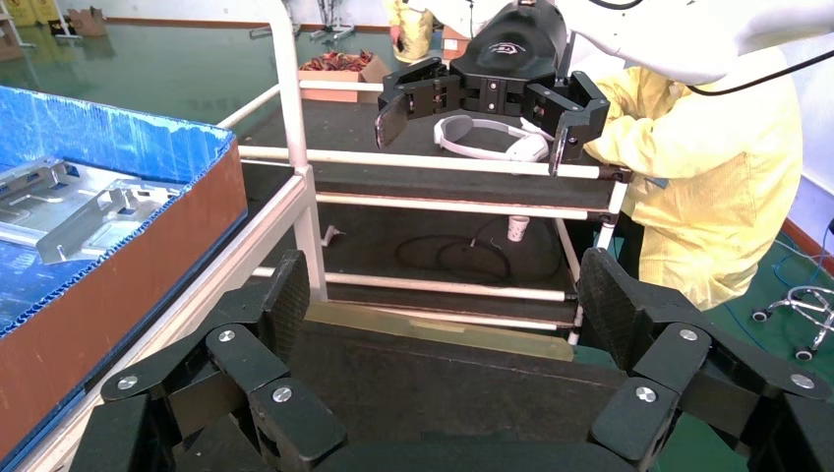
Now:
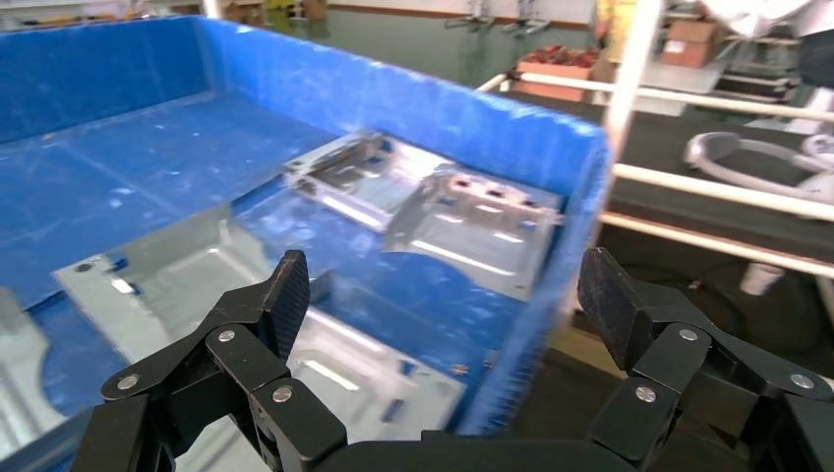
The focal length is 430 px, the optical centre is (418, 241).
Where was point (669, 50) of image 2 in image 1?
[447, 47]
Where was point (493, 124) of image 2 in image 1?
[159, 139]
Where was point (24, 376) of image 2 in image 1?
out of view
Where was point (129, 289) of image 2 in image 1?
out of view
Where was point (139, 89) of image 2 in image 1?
out of view
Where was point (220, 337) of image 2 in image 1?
on the gripper
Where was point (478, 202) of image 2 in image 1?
[158, 206]
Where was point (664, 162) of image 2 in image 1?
[422, 146]
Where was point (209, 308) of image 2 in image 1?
out of view
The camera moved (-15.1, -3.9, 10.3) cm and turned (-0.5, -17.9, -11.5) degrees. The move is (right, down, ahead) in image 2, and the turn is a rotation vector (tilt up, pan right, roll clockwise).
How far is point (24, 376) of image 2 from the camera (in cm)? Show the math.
Match in image 1: out of view, so can't triangulate
Estimated depth: about 22.4 cm
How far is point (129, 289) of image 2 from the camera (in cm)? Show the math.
Match in image 1: out of view, so can't triangulate
Estimated depth: about 24.7 cm
